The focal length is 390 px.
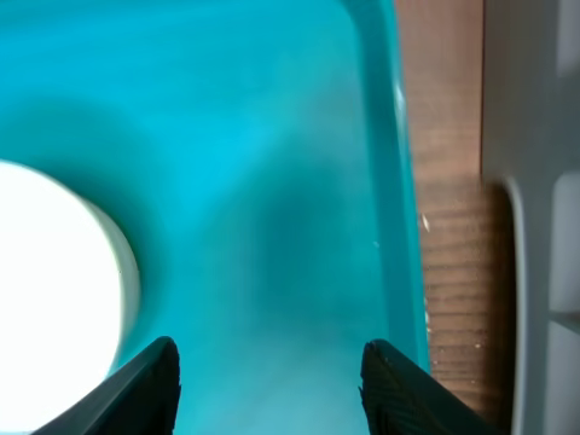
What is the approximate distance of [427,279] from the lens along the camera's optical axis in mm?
199

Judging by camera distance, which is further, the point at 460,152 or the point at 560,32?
the point at 460,152

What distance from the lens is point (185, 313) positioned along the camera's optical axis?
0.21 m

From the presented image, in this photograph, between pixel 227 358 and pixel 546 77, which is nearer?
pixel 546 77

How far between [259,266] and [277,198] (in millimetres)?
36

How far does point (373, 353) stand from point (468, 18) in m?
0.17

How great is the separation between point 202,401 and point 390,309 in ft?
0.37

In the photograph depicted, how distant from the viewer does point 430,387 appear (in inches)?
2.71

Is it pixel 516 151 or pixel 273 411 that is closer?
pixel 516 151

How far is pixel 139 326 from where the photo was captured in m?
0.21

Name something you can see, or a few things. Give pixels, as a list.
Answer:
- bowl (7, 290)

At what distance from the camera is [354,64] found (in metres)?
0.19

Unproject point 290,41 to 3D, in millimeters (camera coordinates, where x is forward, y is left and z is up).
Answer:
(190, 0, 86)

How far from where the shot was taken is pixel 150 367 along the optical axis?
75 mm

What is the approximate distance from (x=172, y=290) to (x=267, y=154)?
89mm

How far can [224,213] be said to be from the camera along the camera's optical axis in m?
0.20

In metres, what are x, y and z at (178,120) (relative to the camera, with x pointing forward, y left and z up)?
(0.199, 0.058, 0.050)

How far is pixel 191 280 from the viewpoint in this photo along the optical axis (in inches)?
8.14
